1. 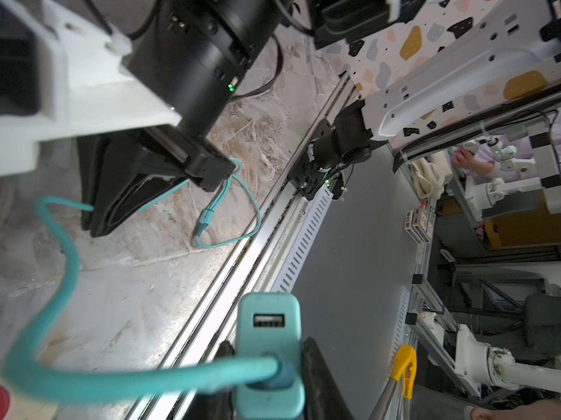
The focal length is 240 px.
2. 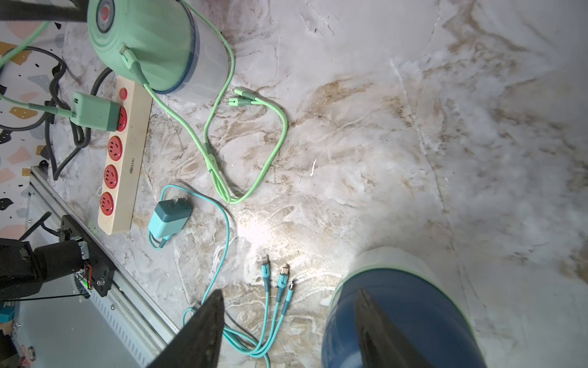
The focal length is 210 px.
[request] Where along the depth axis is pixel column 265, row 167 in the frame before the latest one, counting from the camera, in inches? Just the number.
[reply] 16.9
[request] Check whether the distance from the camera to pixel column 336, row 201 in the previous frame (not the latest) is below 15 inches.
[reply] no
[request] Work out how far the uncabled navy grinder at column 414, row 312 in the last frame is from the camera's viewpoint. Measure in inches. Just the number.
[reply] 4.1
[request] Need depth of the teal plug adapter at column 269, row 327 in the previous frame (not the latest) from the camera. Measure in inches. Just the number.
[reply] 3.5
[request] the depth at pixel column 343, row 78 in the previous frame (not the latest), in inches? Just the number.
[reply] 26.2
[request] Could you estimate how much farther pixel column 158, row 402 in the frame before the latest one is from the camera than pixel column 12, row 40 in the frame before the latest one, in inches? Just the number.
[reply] 7.4
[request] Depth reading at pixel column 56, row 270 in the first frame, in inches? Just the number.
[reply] 8.9
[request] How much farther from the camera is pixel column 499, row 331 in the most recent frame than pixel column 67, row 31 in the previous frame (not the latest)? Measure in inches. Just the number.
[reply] 3.1
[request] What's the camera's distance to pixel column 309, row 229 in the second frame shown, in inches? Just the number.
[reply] 9.0
